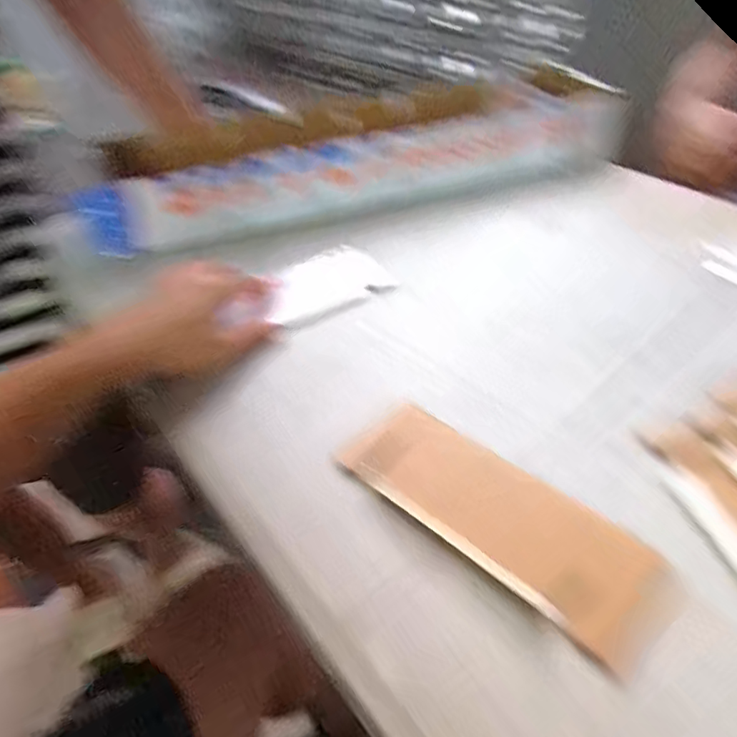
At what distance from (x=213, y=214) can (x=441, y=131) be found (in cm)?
28.3

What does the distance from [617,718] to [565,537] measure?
9.2 cm

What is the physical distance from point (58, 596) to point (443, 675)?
1176 mm

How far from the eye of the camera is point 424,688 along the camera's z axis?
284 mm

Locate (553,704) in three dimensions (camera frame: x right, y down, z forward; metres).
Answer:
(0.100, 0.181, 0.278)

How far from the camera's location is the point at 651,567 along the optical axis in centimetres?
29.3

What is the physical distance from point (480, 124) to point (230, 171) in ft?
0.971

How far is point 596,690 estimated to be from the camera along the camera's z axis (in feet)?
0.904

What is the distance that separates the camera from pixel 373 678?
0.927ft

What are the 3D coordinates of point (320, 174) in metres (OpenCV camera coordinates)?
(-0.054, -0.221, 0.596)

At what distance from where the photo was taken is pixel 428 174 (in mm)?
630

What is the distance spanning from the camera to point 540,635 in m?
0.290

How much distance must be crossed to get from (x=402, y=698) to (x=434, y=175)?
0.545 m

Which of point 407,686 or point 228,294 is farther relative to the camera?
point 228,294

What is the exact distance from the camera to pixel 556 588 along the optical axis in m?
0.299

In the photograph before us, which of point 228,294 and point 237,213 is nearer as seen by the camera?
point 228,294

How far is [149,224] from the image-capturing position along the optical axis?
0.580m

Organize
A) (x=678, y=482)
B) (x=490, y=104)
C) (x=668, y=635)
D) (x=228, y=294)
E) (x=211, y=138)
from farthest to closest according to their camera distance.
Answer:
(x=211, y=138) → (x=490, y=104) → (x=228, y=294) → (x=678, y=482) → (x=668, y=635)

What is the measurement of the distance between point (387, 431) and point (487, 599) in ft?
0.409

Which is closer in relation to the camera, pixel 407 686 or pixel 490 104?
pixel 407 686

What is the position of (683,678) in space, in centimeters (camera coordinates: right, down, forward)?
(16.4, 16.1, 26.7)

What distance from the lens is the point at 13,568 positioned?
113.8cm

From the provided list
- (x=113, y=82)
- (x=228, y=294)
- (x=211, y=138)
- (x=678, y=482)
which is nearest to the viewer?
(x=678, y=482)
